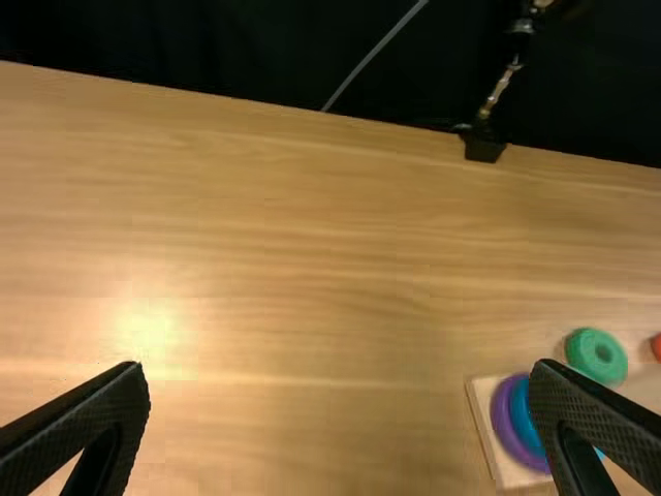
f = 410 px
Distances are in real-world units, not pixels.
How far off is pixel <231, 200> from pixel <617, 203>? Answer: 52.1 cm.
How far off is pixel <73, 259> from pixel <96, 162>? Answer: 11.9 cm.
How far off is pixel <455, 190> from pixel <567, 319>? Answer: 19.4 cm.
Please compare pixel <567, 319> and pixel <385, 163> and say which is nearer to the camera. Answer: Pixel <567, 319>.
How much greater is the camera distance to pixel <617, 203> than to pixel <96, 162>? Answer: 13.9 cm.
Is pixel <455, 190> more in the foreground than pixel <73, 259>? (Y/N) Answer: N.
